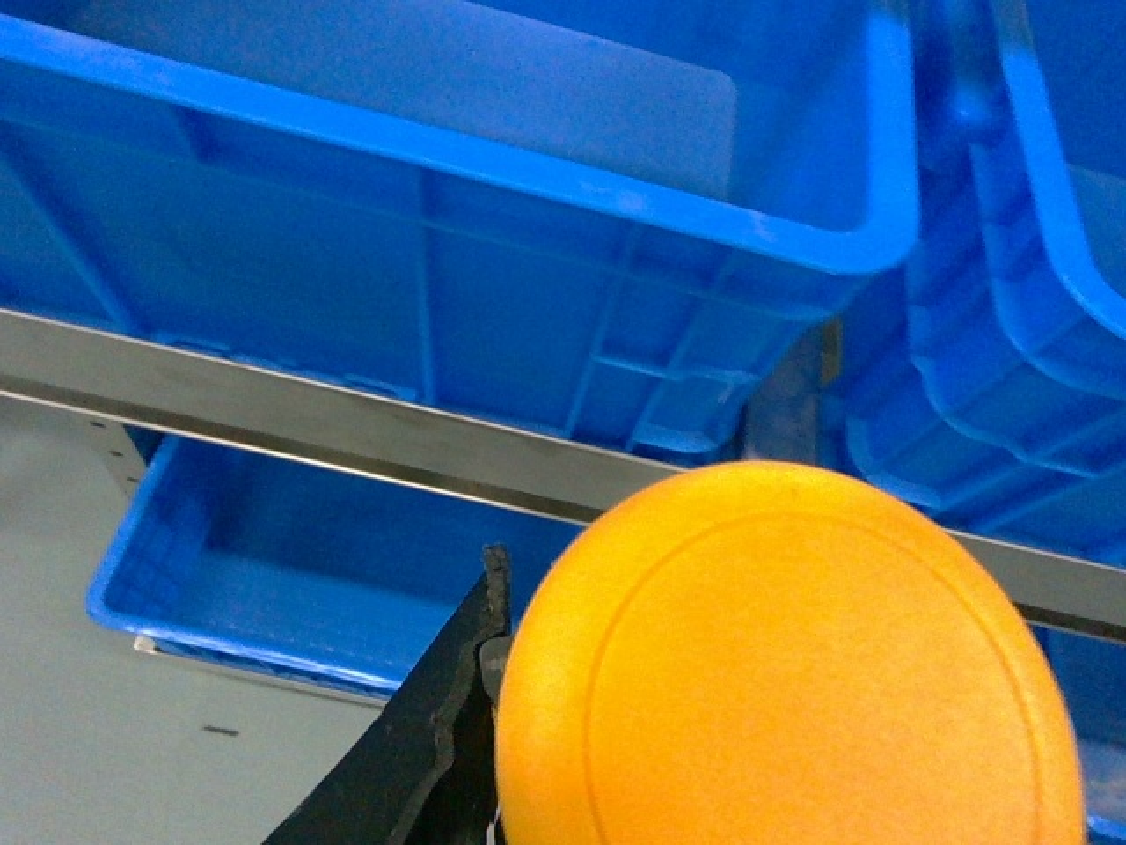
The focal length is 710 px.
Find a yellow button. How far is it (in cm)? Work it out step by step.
Position in the image: (782, 661)
Endpoints: (511, 653), (1042, 653)
Apparent span = 1042 - 511 = 531 px
True span: about 5.1 cm
Distance from the camera = focal length * true span / apparent span = 710 * 5.1 / 531 = 6.8 cm
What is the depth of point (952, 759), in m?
0.062
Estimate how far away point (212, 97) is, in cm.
18.0
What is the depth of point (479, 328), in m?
0.254
